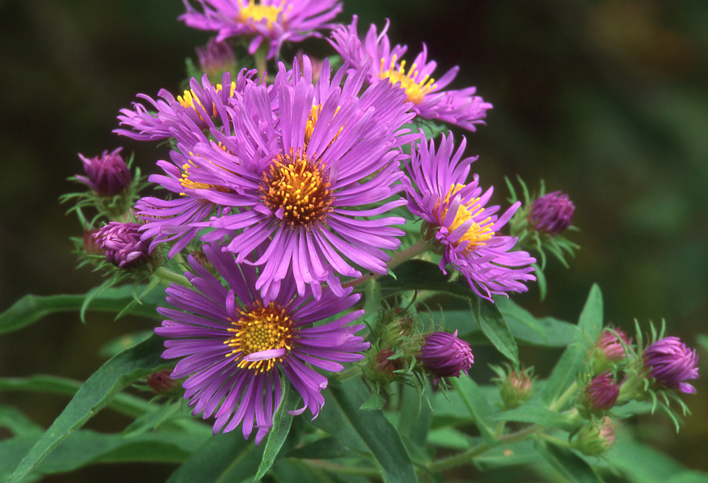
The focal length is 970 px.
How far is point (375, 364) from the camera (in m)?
0.166
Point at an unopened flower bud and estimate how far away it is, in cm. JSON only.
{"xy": [123, 244], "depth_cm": 16.1}
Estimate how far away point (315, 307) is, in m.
0.160
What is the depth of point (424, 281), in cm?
16.7
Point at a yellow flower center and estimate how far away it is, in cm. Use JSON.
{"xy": [296, 189], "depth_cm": 16.2}
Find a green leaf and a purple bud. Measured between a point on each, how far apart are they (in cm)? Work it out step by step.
Green leaf: at (575, 349), depth ≈ 20.6 cm
Purple bud: at (672, 363), depth ≈ 17.9 cm
Gap across the image ≈ 1.1 cm
Depth gap = 20.6 − 17.9 = 2.7 cm
Straight-line distance = √(gap across the image² + depth gap²) = √(1.1² + 2.7²) = 2.9 cm
